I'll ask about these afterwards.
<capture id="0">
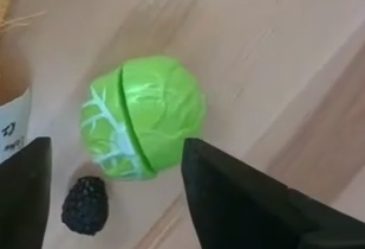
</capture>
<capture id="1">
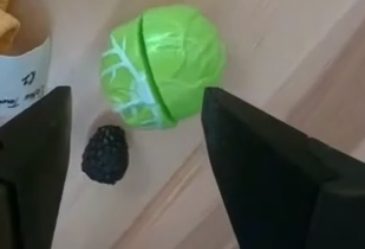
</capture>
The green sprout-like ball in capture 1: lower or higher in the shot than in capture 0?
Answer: higher
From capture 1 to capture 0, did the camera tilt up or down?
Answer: up
